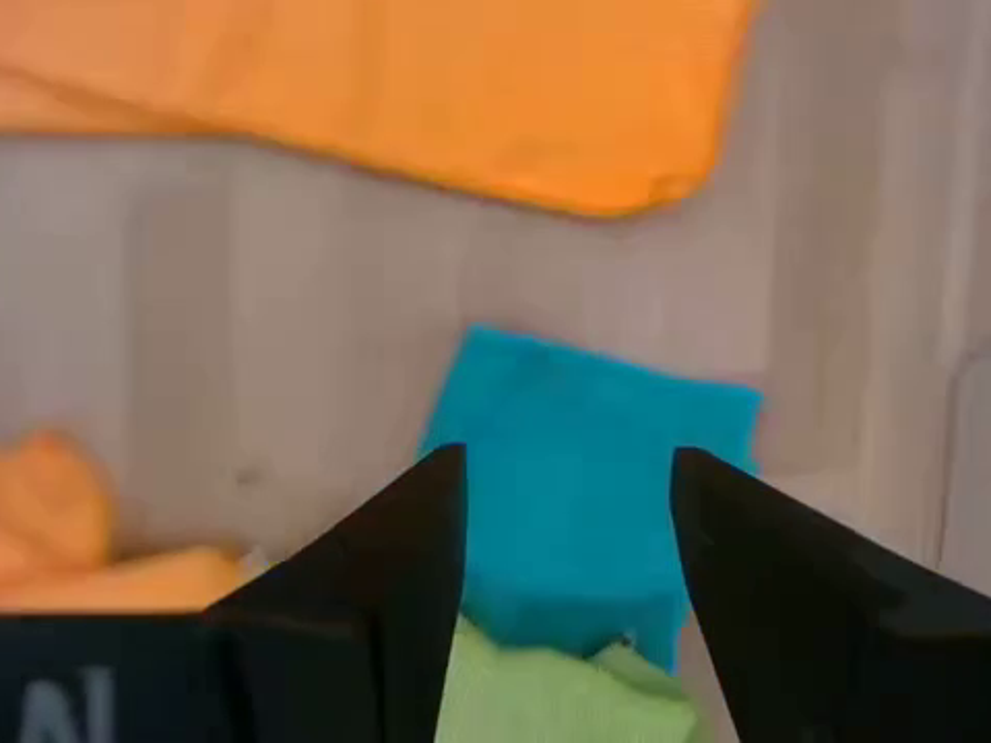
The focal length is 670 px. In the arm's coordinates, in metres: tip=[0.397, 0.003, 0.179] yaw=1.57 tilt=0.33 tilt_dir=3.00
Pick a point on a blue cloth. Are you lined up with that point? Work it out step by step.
Blue cloth: pixel (568, 422)
Spot straight below the gripper: (520, 400)
Offset right in the picture ≈ 0.021 m
Offset up in the picture ≈ -0.009 m
Picture right, in the arm's axes = (cos(yaw), sin(yaw)) = (cos(1.57), sin(1.57)) = (0.001, 1.000)
Picture up, in the arm's axes = (-sin(yaw), cos(yaw)) = (-1.000, 0.001)
Move = offset right × picture right + offset up × picture up = 0.021 × (0.001, 1.000) + (-0.009) × (-1.000, 0.001) = (0.009, 0.021) m
Target = tip + move = (0.397, 0.003) + (0.009, 0.021) = (0.406, 0.024) m
Length of the move = √(0.009² + 0.021²) = 0.023 m
Lined up (within 0.02 m)? 0.023 ≥ 0.02, so no
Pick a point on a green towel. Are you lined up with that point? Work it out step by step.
Green towel: pixel (527, 694)
Spot straight below the gripper: (520, 400)
Offset right in the picture ≈ 0.000 m
Offset up in the picture ≈ -0.107 m
Picture right, in the arm's axes = (cos(yaw), sin(yaw)) = (cos(1.57), sin(1.57)) = (0.001, 1.000)
Picture up, in the arm's axes = (-sin(yaw), cos(yaw)) = (-1.000, 0.001)
Move = offset right × picture right + offset up × picture up = 0.000 × (0.001, 1.000) + (-0.107) × (-1.000, 0.001) = (0.107, 0.000) m
Target = tip + move = (0.397, 0.003) + (0.107, 0.000) = (0.504, 0.003) m
Length of the move = √(0.107² + 0.000²) = 0.107 m
Lined up (within 0.02 m)? 0.107 ≥ 0.02, so no
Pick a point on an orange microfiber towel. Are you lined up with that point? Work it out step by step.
Orange microfiber towel: pixel (537, 102)
Spot straight below the gripper: (520, 400)
Offset right in the picture ≈ 0.008 m
Offset up in the picture ≈ 0.127 m
Picture right, in the arm's axes = (cos(yaw), sin(yaw)) = (cos(1.57), sin(1.57)) = (0.001, 1.000)
Picture up, in the arm's axes = (-sin(yaw), cos(yaw)) = (-1.000, 0.001)
Move = offset right × picture right + offset up × picture up = 0.008 × (0.001, 1.000) + 0.127 × (-1.000, 0.001) = (-0.127, 0.008) m
Target = tip + move = (0.397, 0.003) + (-0.127, 0.008) = (0.270, 0.011) m
Length of the move = √((-0.127)² + 0.008²) = 0.127 m
Lined up (within 0.02 m)? 0.127 ≥ 0.02, so no
